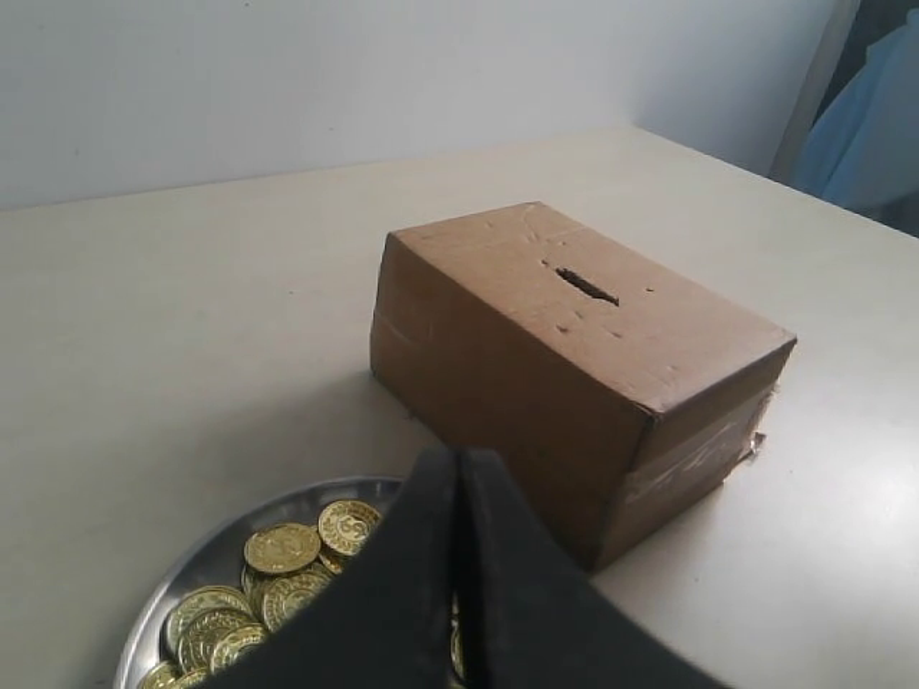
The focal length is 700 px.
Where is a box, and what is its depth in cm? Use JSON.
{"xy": [543, 345], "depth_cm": 33.2}
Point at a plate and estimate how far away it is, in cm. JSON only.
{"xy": [216, 560], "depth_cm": 31.8}
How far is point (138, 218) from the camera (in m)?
0.609
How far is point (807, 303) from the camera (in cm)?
64.8
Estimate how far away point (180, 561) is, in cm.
30.9
